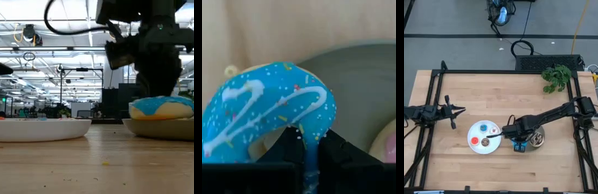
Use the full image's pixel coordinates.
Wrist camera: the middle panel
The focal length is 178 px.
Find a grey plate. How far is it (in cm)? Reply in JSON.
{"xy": [386, 83], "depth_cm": 11.2}
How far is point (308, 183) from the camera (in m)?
0.082
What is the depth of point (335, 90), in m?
0.118
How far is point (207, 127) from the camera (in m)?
0.087
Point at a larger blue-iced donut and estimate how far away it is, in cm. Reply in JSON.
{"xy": [268, 108], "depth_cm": 8.2}
